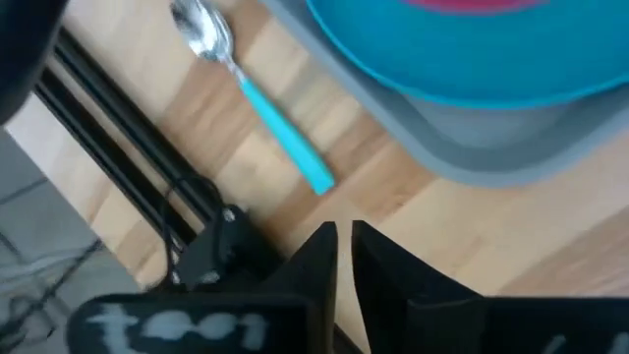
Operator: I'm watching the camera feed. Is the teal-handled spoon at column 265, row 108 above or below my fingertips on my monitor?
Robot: above
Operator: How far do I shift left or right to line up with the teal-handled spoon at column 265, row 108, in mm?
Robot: left: 51 mm
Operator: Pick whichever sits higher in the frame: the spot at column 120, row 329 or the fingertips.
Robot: the fingertips
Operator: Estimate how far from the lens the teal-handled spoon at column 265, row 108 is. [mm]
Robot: 255 mm
